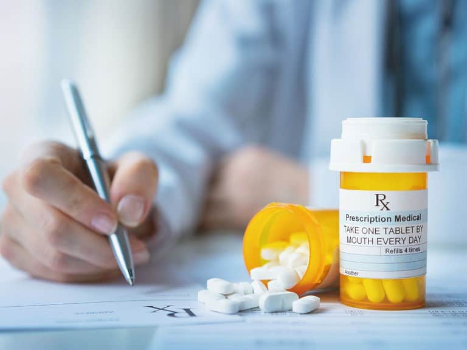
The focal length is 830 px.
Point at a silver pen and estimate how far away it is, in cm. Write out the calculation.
Position in the image: (96, 172)
Endpoints: (65, 79), (132, 284)
Size in the image = sqrt((132 - 65)^2 + (284 - 79)^2) = 216 px
True size: about 10.9 cm
Depth = focal length * true size / size in the image = 830 * 10.9 / 216 = 41.9 cm
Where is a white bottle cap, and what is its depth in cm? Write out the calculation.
Position in the image: (383, 146)
Endpoints: (331, 146), (437, 146)
Size in the image = 437 - 331 = 106 px
True size: about 4.4 cm
Depth = focal length * true size / size in the image = 830 * 4.4 / 106 = 34.5 cm
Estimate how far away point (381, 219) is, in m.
0.342
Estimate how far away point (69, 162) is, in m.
0.424
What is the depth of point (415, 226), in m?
0.346
